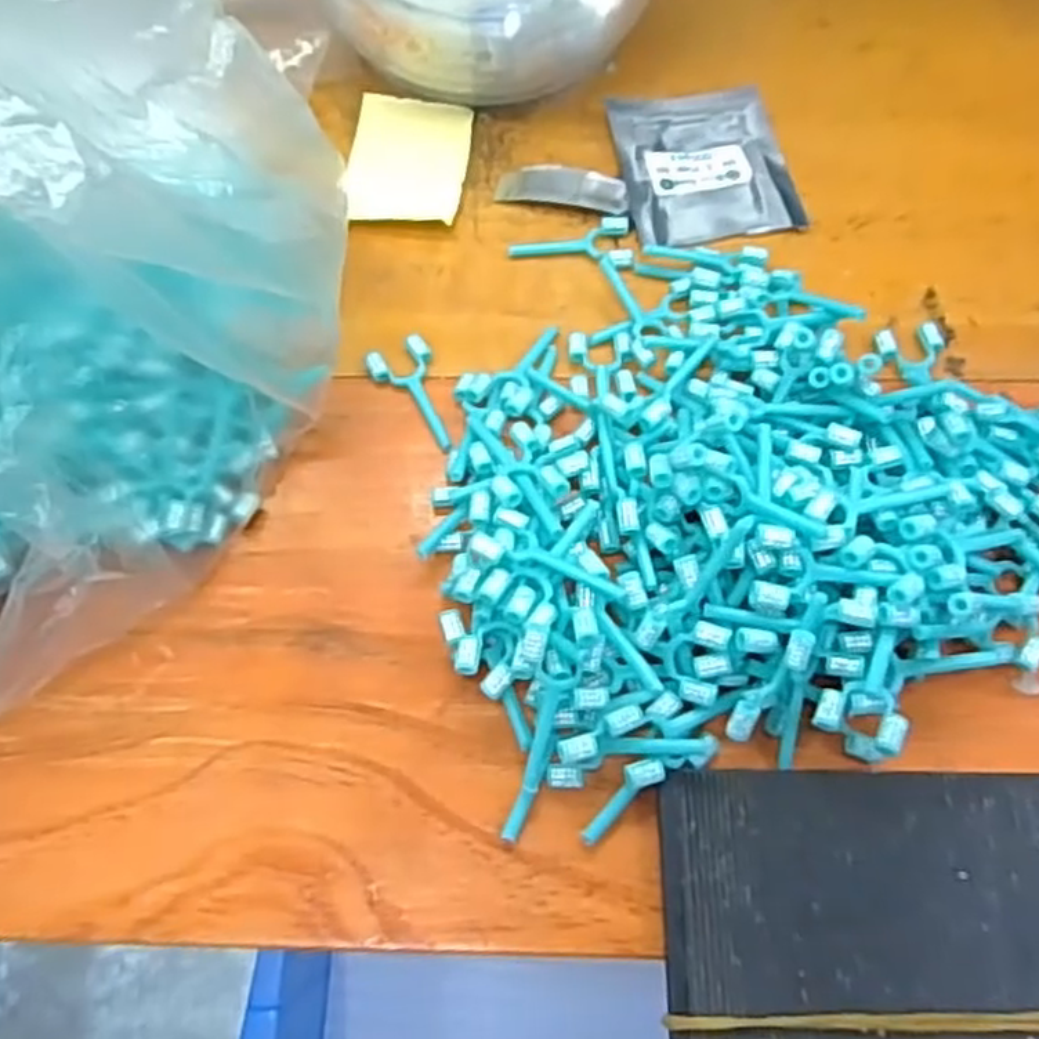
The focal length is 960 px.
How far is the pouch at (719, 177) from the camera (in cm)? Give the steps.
Opposite edges: (621, 177), (781, 150)
Actual span ~ 4.8 cm
Span in the image = sqrt((781 - 621)**2 + (177 - 150)**2) = 162 px
Distance = focal length * actual span / span in the image = 960 * 4.8 / 162 = 28.4 cm
